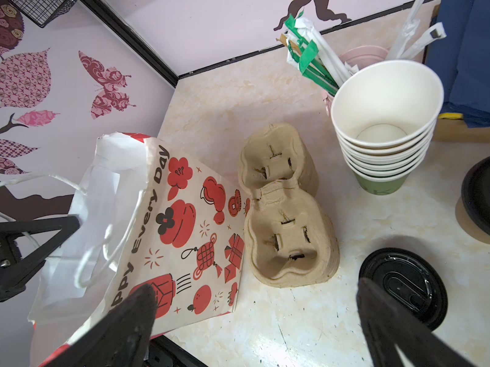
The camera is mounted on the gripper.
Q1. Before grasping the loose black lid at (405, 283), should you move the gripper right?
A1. yep

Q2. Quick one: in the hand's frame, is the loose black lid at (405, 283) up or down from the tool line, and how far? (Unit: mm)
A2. 149 down

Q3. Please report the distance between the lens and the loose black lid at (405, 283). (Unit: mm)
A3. 269

